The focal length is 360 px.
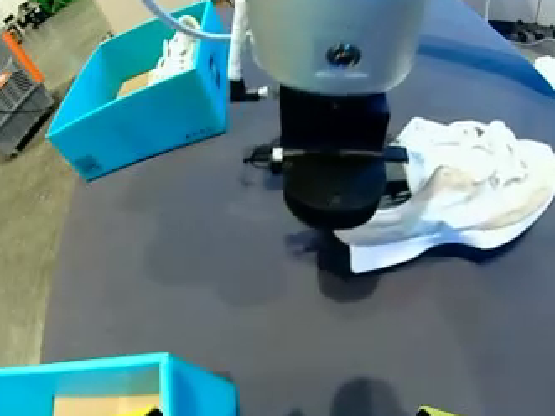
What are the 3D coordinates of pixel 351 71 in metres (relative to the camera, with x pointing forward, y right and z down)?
(0.163, 0.035, -0.068)

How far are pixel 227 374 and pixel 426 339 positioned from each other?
224mm

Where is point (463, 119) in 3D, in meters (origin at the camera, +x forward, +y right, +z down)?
(0.506, 0.293, -0.155)

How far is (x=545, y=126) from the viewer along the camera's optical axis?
46.8cm

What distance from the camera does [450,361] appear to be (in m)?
0.311

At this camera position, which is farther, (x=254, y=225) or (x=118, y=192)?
(x=118, y=192)

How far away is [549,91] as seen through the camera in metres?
0.518

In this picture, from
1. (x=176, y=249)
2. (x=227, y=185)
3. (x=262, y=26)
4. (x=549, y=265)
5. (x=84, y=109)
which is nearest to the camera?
(x=262, y=26)

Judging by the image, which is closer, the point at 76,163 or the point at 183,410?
the point at 183,410

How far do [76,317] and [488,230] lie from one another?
563mm

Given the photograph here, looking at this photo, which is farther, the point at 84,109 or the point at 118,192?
the point at 84,109

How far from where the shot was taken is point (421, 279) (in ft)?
1.224

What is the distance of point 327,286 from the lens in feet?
1.300

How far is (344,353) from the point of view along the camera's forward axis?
34.6 cm

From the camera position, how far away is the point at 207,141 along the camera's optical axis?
60.3 centimetres

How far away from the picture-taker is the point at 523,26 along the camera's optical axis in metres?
1.929

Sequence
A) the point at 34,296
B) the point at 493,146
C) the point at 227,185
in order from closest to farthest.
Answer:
the point at 493,146, the point at 227,185, the point at 34,296

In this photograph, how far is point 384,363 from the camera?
32.9cm

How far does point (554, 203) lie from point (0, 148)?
141.26 inches

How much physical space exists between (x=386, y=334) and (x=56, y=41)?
631.8 centimetres

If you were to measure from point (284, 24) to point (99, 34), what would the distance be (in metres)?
4.950

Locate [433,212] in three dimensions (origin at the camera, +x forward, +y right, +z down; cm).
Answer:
(31.1, 14.5, 0.0)

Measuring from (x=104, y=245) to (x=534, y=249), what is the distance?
62.2 centimetres
